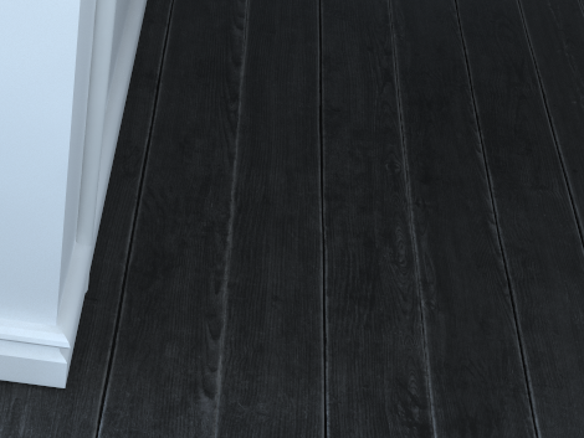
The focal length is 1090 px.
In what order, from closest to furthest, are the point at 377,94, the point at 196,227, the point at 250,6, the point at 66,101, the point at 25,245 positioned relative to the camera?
the point at 66,101, the point at 25,245, the point at 196,227, the point at 377,94, the point at 250,6

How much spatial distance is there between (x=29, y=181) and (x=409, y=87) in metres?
1.19

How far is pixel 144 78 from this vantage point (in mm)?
2252

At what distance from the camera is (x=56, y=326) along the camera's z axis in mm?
1592

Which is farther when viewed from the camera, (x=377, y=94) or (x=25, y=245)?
(x=377, y=94)

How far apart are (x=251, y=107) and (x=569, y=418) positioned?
0.89 meters

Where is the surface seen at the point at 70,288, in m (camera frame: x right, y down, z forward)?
(-0.34, 0.10, 1.65)

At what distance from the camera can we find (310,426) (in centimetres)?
170

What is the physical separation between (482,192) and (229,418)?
784mm

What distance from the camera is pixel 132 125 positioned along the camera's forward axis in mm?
2135

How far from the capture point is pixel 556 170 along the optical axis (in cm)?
229

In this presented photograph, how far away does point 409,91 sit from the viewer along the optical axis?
240cm

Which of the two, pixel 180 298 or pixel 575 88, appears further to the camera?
pixel 575 88

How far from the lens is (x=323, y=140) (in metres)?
2.21

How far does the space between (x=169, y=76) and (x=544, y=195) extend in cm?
81

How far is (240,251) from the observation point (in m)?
1.94

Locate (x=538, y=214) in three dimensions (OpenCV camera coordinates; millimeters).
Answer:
(487, -11, 2175)

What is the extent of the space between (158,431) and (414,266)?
601 millimetres

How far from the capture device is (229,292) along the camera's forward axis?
1867mm

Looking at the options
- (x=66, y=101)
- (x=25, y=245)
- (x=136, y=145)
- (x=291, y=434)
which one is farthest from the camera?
(x=136, y=145)

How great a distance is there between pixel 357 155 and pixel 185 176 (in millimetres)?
365

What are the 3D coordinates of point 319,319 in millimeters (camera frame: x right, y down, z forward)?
(47, 170, 1864)

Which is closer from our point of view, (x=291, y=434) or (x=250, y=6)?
(x=291, y=434)
